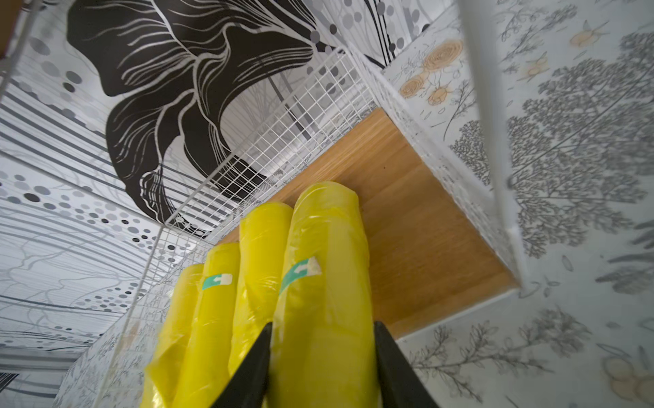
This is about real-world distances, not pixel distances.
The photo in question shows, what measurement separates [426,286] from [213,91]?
0.322 meters

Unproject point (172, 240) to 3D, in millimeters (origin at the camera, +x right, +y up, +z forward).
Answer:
(-290, -65, 438)

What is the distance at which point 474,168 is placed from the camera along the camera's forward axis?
0.534ft

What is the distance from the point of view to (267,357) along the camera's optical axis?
0.250 feet

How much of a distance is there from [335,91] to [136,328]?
1.667ft

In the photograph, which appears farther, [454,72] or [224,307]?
[454,72]

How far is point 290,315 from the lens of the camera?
8.5 cm

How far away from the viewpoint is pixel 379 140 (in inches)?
8.46

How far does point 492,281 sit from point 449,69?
0.628 feet

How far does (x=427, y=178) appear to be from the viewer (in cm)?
16.7

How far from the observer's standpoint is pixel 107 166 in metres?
0.332

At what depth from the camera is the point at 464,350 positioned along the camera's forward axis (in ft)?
0.399

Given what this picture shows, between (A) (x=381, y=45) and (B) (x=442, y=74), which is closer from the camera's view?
(B) (x=442, y=74)

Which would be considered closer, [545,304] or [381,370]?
[381,370]

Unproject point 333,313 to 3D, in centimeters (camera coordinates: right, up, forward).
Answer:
(0.4, -3.7, 8.3)

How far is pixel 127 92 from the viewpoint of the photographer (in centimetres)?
28.3

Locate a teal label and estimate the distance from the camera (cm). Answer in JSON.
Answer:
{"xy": [300, 272], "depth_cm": 9.9}

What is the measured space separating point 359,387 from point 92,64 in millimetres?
389
